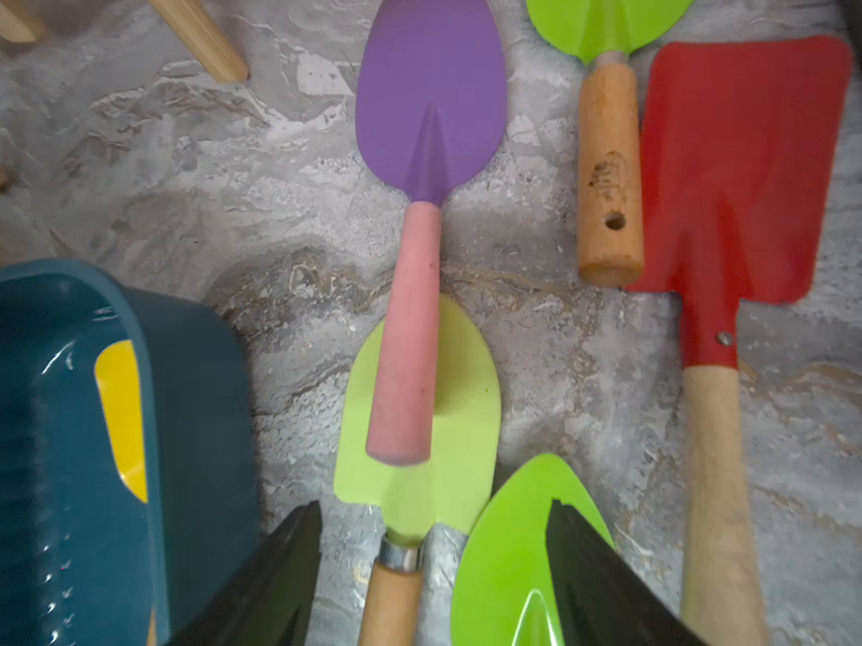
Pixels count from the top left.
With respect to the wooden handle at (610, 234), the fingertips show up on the left side of the frame.
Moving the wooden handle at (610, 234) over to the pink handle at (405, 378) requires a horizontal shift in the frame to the left.
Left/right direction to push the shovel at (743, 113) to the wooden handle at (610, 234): left.
